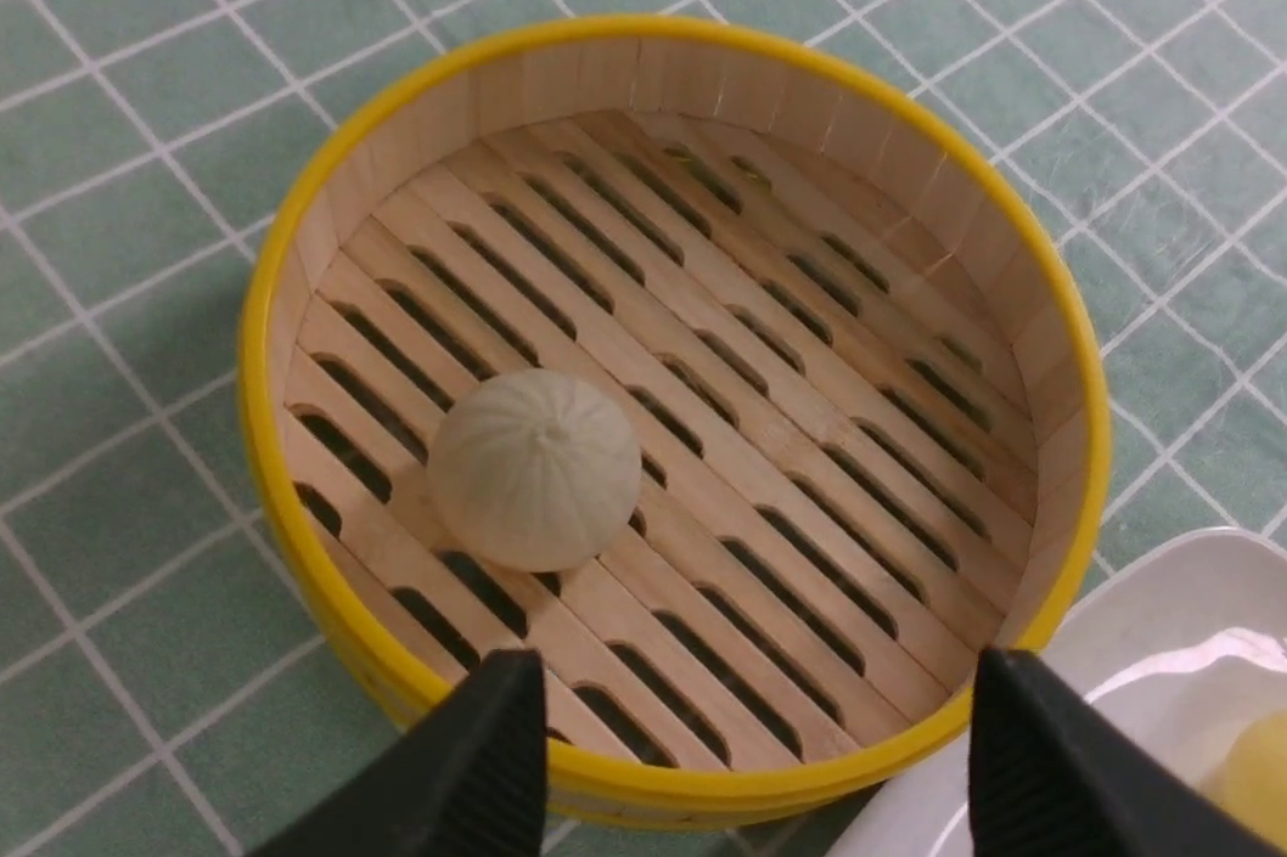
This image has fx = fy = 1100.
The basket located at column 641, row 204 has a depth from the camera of 335 millimeters.
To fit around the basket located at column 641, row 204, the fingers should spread 216 millimeters.
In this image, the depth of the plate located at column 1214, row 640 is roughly 325 millimeters.
